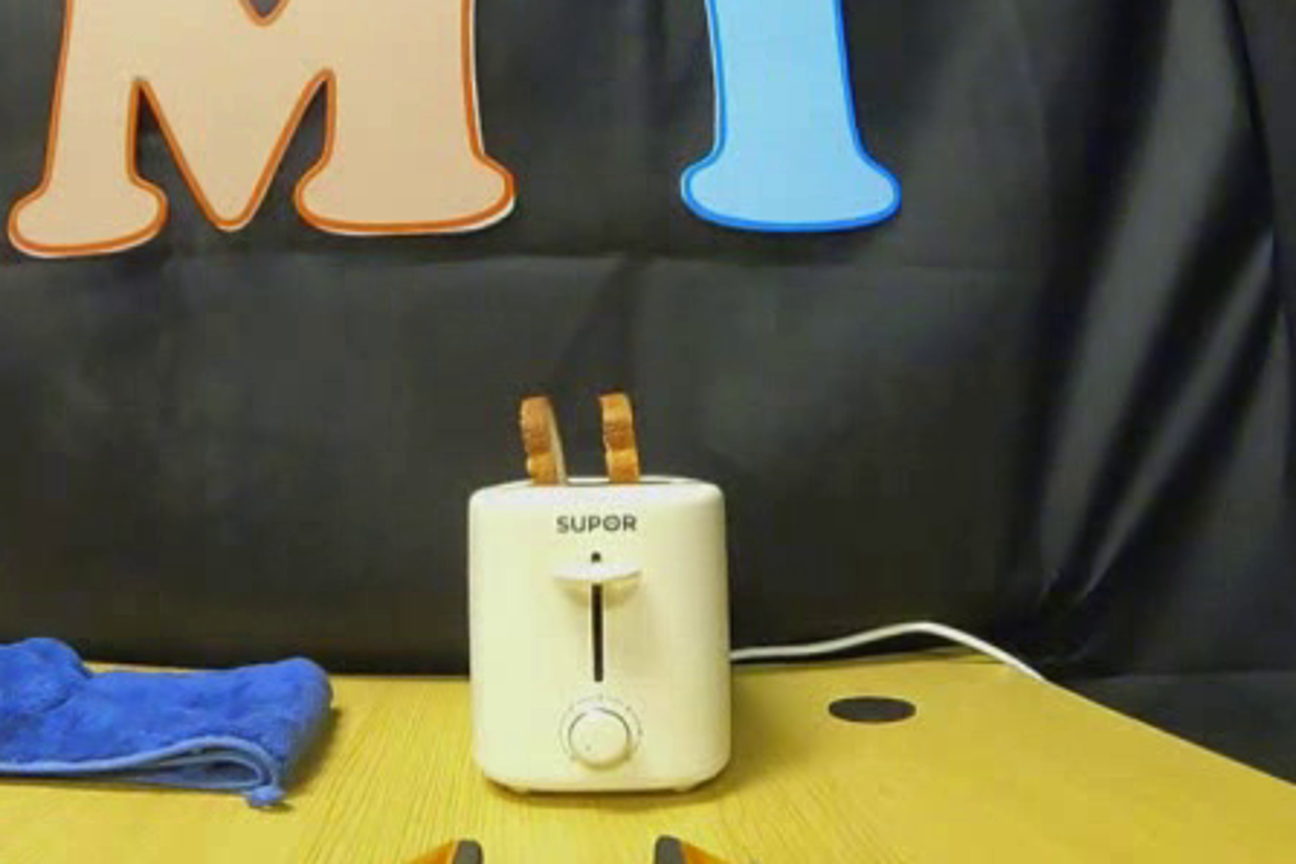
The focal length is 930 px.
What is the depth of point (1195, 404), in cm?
61.0
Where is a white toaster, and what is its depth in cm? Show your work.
Location: (595, 549)
Edge pixels: (472, 636), (727, 632)
Apparent size = √((727 - 472)² + (636 - 632)²) = 255 px
Real size ≈ 12.8 cm
Depth = focal length · real size / apparent size = 930 · 12.8 / 255 = 46.7 cm
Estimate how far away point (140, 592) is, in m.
0.676
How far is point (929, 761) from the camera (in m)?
0.468
